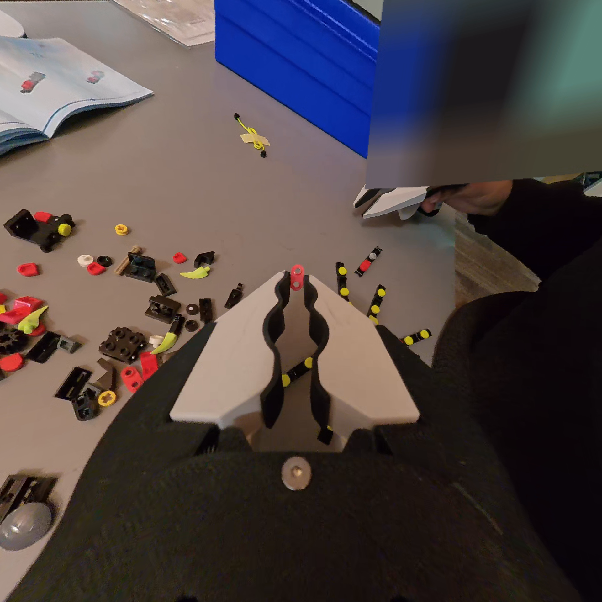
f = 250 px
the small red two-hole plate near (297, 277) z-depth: 14.7cm.
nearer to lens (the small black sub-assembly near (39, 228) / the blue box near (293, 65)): The small black sub-assembly.
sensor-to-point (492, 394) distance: 20.3cm.
